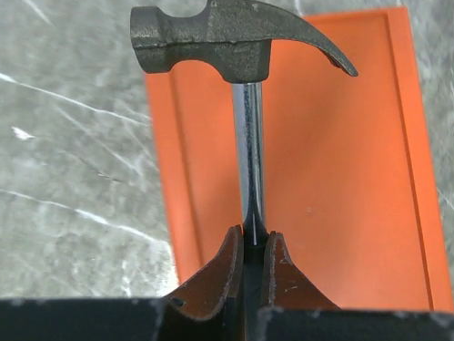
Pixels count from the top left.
[request] If this photo were flipped left-to-right, on which side would the orange box near (352,202) appear, left or right?
Options: right | left
[reply] left
[request] Does hugging the left side of the frame give more or less clearance from the orange box near (352,202) than hugging the right side?
Options: more | less
[reply] more
